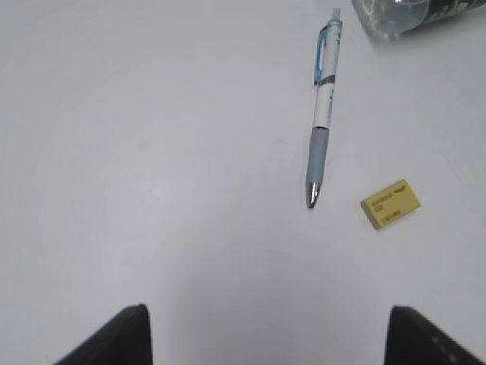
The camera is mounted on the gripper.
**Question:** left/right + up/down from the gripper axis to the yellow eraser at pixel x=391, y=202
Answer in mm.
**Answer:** right by 82 millimetres, down by 30 millimetres

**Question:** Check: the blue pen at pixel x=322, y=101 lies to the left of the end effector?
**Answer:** no

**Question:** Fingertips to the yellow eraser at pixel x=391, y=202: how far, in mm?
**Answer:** 204 millimetres

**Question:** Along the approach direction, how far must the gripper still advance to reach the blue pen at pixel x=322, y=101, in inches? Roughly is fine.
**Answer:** 9 inches

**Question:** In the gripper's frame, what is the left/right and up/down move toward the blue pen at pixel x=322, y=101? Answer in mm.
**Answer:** right by 40 millimetres, up by 28 millimetres

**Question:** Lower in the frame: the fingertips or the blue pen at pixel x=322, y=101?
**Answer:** the fingertips

